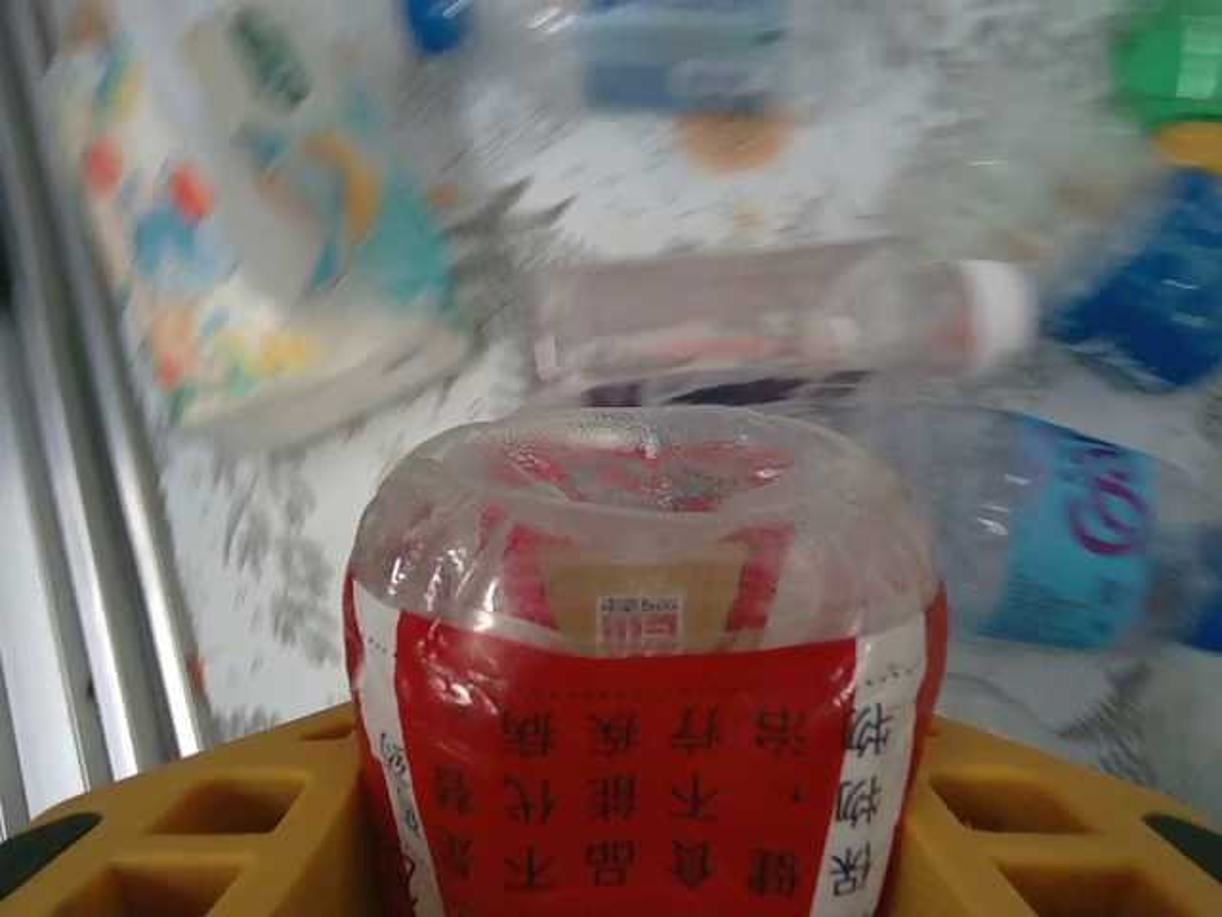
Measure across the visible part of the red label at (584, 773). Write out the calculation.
Physical size ≈ 3.4 cm
Opposite edges: (408, 763), (835, 789)
Size in the image = √((835 − 408)² + (789 − 763)²) = 428 px
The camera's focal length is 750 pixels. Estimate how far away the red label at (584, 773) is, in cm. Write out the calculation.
Depth = focal length × physical size / size in the image = 750 × 3.4 / 428 = 6.0 cm
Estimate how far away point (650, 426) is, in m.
0.094
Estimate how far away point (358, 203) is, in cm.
24.1
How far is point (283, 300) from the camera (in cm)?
23.5
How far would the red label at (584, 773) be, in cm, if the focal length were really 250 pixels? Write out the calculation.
Depth = focal length × physical size / size in the image = 250 × 3.4 / 428 = 2.0 cm
